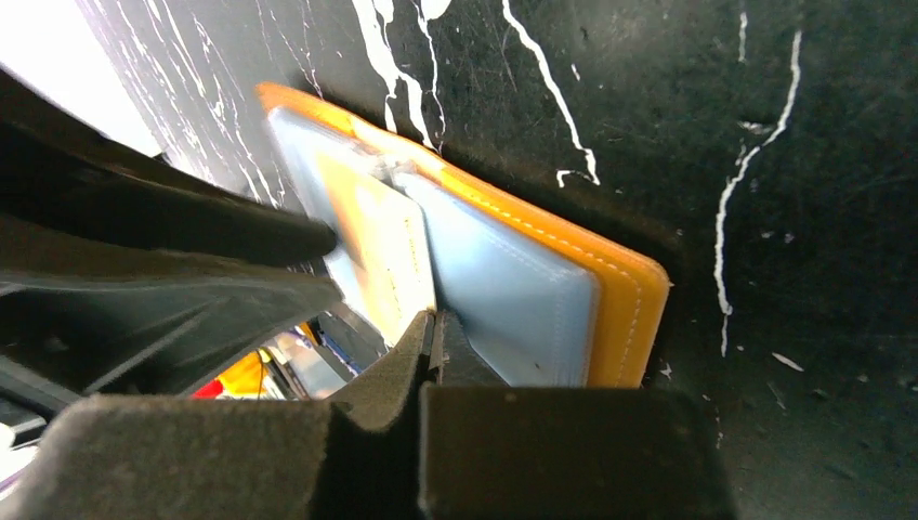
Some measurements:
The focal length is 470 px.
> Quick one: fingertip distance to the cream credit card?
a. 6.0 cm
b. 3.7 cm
b.
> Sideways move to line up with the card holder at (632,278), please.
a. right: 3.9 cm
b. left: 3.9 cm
a.
